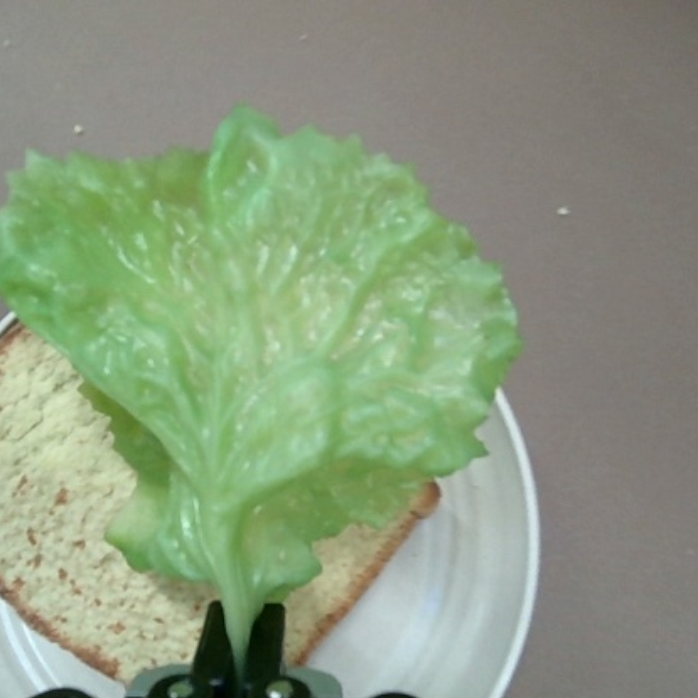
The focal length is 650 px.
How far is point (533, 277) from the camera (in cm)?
24.7
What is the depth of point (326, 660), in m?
0.215
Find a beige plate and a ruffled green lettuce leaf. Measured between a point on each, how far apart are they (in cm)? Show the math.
Beige plate: pixel (474, 590), depth ≈ 20.9 cm
Ruffled green lettuce leaf: pixel (253, 370), depth ≈ 13.6 cm
Offset across the image ≈ 9.4 cm
Depth offset = 20.9 − 13.6 = 7.3 cm
Straight-line distance = √(offset across the image² + depth offset²) = √(9.4² + 7.3²) = 11.9 cm
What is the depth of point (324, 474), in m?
0.146
